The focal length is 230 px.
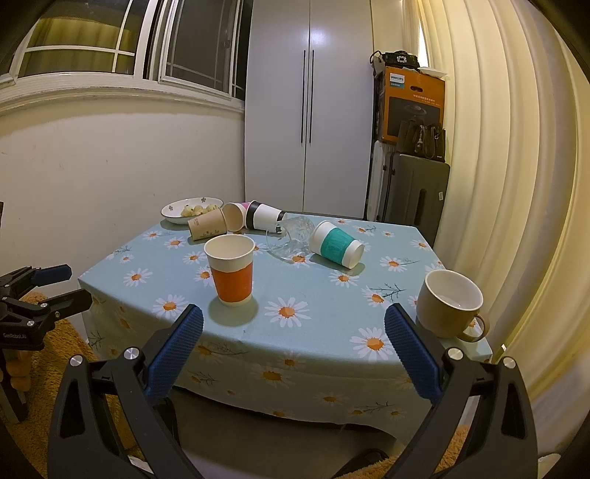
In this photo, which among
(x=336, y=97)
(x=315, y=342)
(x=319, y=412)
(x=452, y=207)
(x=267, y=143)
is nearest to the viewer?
(x=315, y=342)

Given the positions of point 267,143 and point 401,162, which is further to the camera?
point 267,143

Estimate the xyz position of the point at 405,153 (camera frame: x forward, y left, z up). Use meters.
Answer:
(1.100, -0.642, 0.519)

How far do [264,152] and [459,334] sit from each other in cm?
176.2

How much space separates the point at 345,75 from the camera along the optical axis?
1315 mm

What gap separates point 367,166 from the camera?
159.7 cm

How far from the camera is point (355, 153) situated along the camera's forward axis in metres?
1.573

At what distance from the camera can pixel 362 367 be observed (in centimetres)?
23.9

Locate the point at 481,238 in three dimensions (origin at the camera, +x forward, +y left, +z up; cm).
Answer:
(81.5, -91.9, 2.9)

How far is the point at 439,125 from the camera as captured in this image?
99.3 cm

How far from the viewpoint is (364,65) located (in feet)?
4.076

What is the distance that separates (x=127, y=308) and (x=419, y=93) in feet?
5.575

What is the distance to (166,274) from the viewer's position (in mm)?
387

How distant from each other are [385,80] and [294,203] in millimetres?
1191

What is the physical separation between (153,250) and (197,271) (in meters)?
0.165

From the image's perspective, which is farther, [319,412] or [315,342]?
[319,412]

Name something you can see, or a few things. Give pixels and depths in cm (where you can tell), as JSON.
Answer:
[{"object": "orange-banded cup", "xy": [231, 275], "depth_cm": 29.2}, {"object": "clear glass", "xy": [293, 236]}, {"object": "teal-banded cup", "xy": [336, 249], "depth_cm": 41.5}, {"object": "tan mug", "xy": [450, 304]}, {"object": "black-banded white cup", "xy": [264, 217], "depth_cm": 54.7}, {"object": "brown paper cup", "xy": [207, 228], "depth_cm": 50.6}]

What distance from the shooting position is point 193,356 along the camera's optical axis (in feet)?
1.003
